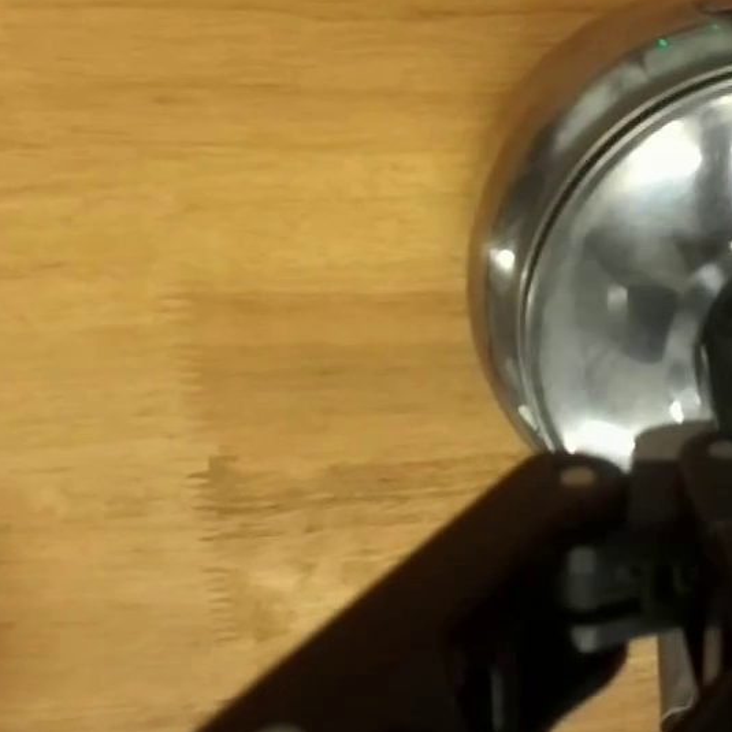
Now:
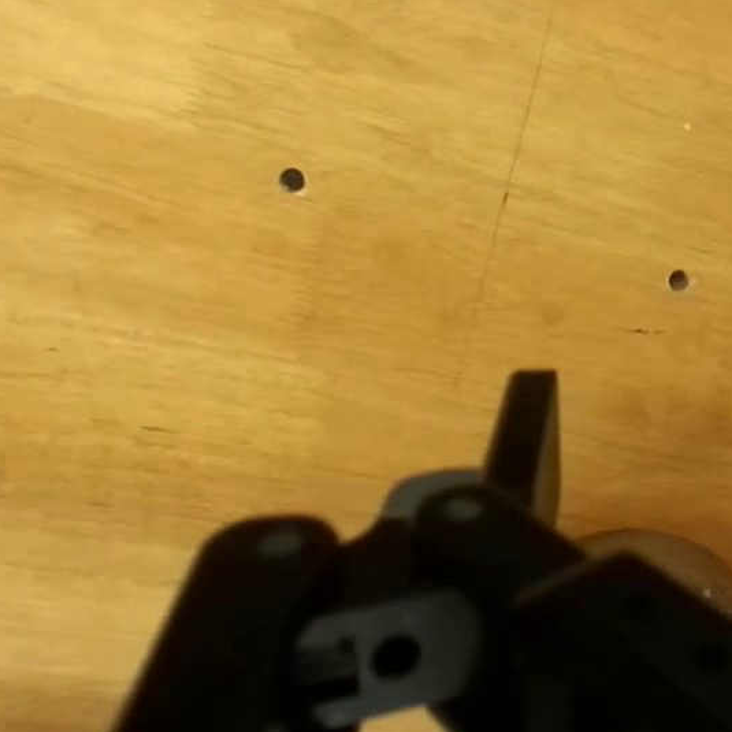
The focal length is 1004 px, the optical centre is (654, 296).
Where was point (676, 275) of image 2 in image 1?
out of view
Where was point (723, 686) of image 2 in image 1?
on the gripper
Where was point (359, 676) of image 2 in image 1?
on the gripper
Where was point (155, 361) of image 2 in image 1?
out of view
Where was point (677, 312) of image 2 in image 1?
out of view
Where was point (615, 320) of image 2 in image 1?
out of view
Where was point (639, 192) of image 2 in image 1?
out of view
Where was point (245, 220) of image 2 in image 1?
out of view
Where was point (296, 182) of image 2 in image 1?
out of view
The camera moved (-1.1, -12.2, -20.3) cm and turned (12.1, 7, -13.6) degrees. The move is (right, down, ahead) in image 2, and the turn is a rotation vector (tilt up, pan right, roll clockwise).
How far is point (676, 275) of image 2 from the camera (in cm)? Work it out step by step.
Same point in image 1: out of view, so can't triangulate
Estimated depth: about 42.3 cm
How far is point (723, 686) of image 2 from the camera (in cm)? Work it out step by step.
Same point in image 1: it moves with the camera, so can't triangulate
Estimated depth: about 8.0 cm
